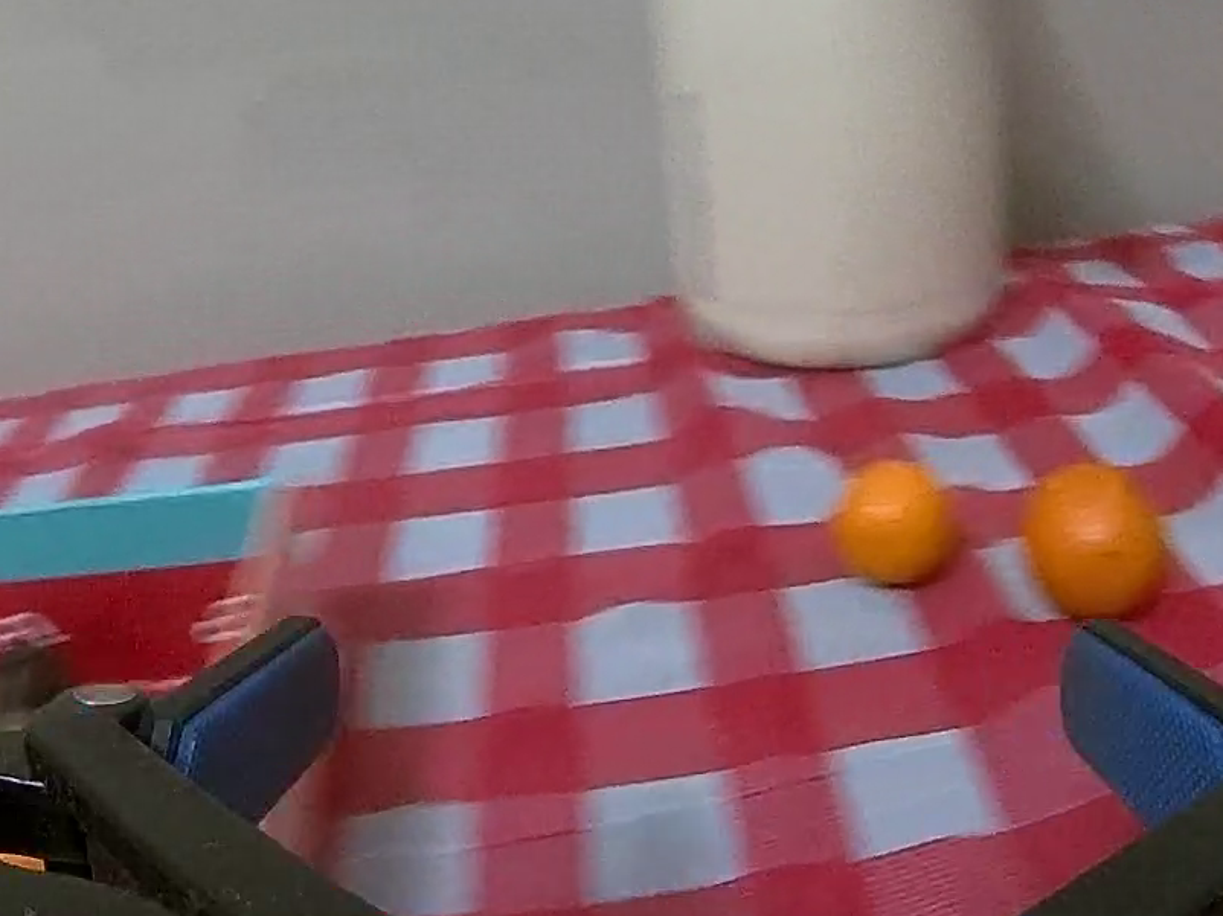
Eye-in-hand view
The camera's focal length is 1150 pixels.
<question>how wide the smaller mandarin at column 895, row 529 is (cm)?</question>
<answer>3.1</answer>
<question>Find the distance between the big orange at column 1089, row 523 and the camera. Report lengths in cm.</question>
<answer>26.2</answer>
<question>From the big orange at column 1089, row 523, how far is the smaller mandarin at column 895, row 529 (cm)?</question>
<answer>5.0</answer>
